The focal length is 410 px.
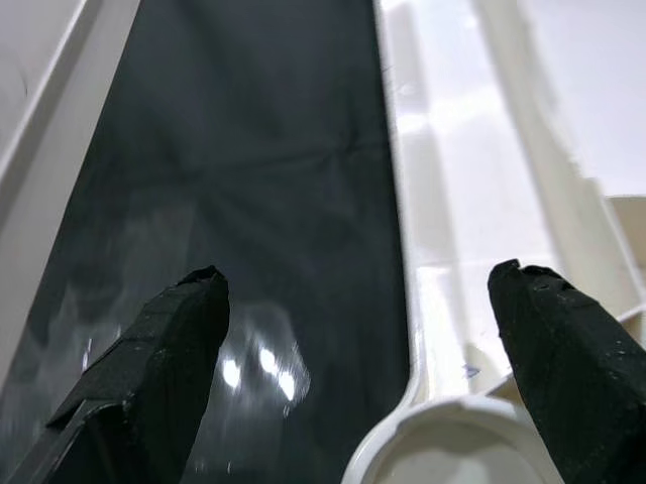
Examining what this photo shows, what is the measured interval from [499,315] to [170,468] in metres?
0.08

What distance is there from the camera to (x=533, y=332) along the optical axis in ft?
0.27

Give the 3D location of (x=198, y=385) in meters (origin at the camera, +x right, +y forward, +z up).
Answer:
(-0.026, 0.082, -0.029)

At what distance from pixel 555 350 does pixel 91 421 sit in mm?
76

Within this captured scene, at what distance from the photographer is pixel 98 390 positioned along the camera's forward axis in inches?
2.37

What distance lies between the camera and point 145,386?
0.06m

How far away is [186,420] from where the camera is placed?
0.248 feet

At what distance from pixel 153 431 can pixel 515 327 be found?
7.5 centimetres

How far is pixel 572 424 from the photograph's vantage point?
70mm

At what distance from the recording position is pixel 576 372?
69mm

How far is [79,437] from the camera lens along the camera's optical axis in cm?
5.4

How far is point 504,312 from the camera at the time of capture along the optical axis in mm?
96

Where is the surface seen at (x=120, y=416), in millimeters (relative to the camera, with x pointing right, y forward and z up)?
(-29, 58, -25)

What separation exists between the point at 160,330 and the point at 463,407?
78 millimetres

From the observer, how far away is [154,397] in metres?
0.07

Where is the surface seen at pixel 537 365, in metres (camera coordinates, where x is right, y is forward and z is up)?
(0.042, 0.081, -0.025)

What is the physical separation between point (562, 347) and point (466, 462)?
5.1 centimetres
